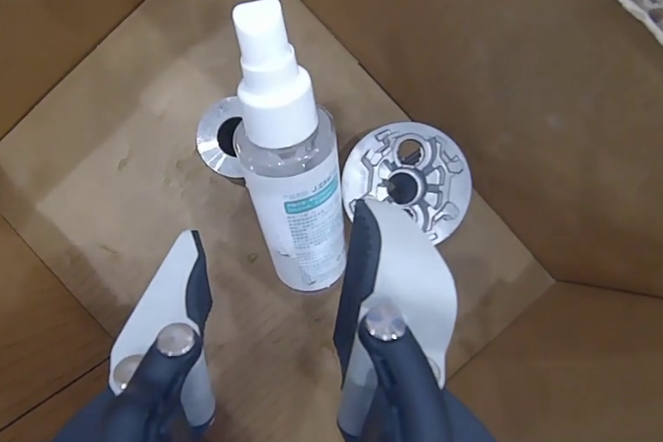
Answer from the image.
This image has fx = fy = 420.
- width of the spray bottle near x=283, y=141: 4 cm
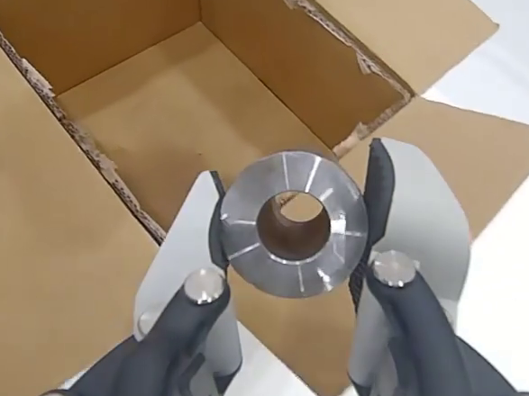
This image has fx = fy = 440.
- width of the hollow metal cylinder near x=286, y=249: 4 cm
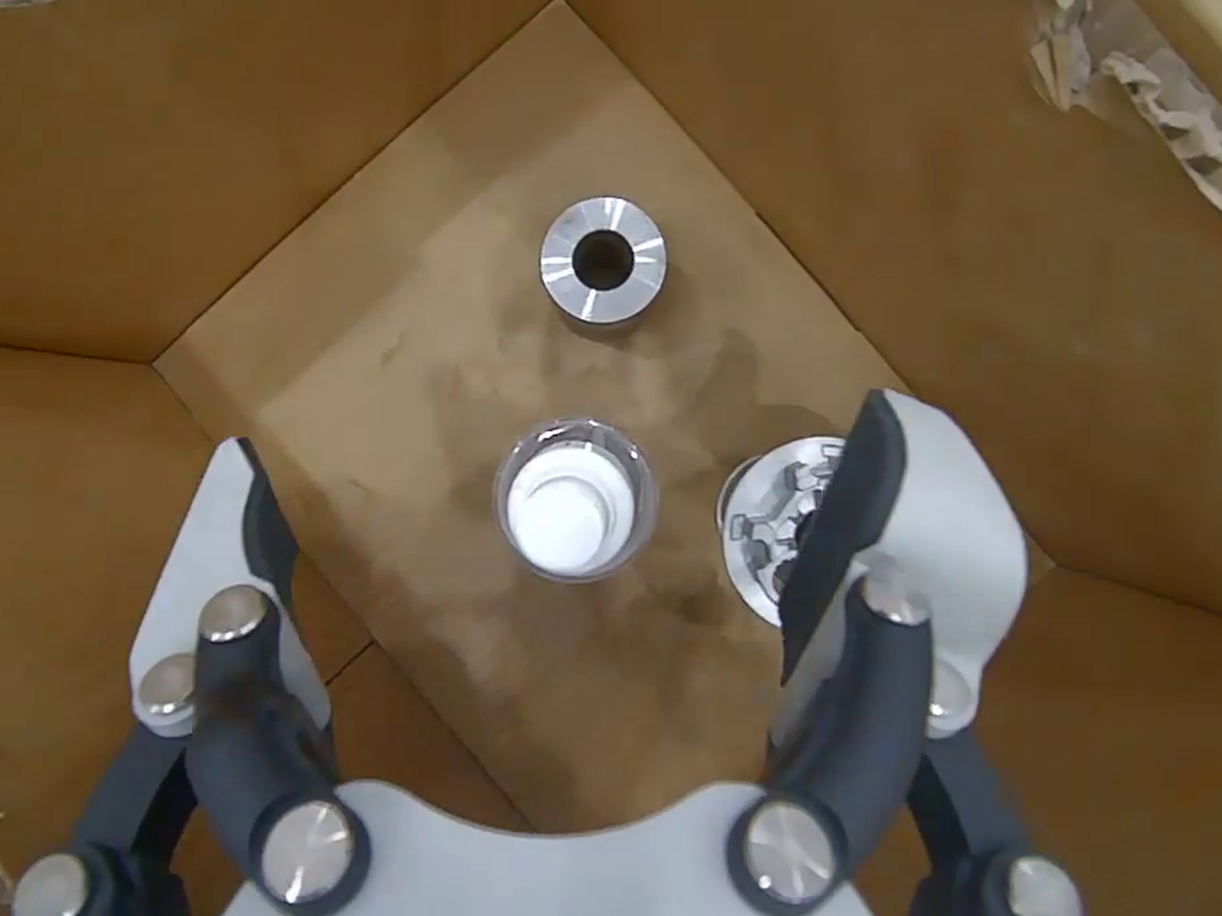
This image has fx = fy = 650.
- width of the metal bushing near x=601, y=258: 4 cm
